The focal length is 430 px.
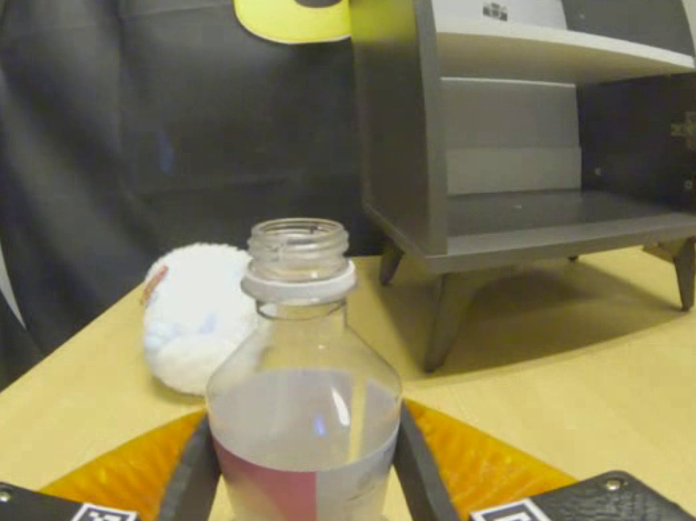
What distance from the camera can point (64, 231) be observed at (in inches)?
27.12

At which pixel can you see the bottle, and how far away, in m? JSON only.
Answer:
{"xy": [305, 445], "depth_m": 0.109}

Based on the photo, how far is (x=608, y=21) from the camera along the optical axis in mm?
446

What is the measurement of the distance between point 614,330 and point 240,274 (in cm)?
42.5

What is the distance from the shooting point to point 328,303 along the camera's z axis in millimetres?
118

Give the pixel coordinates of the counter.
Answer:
(654, 392)

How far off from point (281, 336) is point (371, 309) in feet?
1.460

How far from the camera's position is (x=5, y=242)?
66.8cm

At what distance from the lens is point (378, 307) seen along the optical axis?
56.3cm

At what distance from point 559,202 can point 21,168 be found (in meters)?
0.926

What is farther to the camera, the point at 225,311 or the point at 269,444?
the point at 225,311

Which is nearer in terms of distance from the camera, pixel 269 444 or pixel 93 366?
pixel 269 444

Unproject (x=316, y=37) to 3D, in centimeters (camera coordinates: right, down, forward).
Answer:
(-4.9, -44.5, 65.5)

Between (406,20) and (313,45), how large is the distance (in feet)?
1.443

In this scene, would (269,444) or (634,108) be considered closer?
(269,444)

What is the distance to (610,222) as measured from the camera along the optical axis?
0.390 m

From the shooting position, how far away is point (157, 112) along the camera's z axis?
665 millimetres

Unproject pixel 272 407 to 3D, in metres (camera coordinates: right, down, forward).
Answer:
(-0.020, 0.048, 0.114)

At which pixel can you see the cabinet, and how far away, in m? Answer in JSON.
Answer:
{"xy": [522, 47], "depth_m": 0.331}

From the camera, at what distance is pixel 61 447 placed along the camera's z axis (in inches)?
9.95
